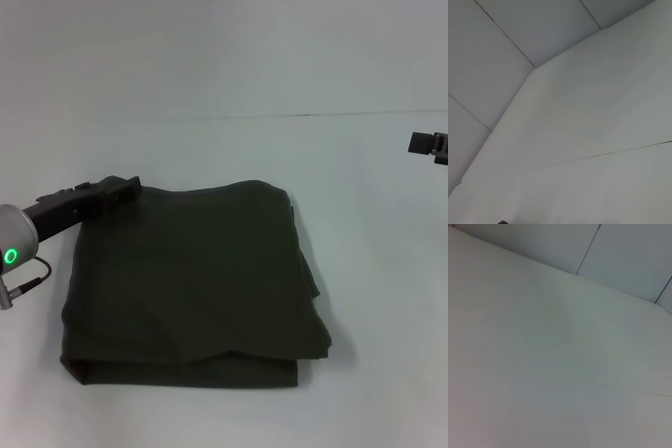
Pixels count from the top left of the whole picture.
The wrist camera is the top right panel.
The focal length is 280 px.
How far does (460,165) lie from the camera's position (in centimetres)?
96.2

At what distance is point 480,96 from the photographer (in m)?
1.069

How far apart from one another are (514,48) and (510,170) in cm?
67.4

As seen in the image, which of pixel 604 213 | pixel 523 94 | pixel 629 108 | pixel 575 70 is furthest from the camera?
pixel 523 94

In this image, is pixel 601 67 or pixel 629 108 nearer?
pixel 629 108

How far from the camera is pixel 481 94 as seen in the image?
1076mm

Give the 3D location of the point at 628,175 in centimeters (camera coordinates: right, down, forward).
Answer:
(10.1, 9.4, 42.5)

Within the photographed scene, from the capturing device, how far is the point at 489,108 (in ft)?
3.566

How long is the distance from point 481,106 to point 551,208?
66.8cm

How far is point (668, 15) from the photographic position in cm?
72.3

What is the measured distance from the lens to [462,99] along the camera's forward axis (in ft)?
3.330

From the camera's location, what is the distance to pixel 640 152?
0.442 metres

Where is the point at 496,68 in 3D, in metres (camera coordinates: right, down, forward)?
(-0.258, -0.178, 1.147)

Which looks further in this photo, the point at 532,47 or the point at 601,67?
the point at 532,47

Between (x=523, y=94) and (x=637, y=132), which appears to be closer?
(x=637, y=132)

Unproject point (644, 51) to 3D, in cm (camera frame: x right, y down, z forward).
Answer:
(19.7, -14.2, 67.4)

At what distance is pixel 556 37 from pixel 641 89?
0.630 m

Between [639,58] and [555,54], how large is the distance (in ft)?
1.856

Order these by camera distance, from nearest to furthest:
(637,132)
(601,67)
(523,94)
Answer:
(637,132)
(601,67)
(523,94)

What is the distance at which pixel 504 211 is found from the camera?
1.933ft

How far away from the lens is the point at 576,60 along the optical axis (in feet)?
3.149

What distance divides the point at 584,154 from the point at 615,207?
0.151 m

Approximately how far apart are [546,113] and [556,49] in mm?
440
